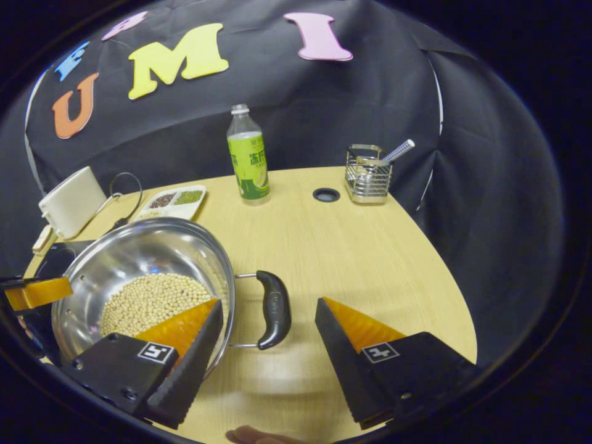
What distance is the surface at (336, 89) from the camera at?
18.8 inches

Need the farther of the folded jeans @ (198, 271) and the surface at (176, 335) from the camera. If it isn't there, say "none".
none

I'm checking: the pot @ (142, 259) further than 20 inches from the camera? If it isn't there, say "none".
no

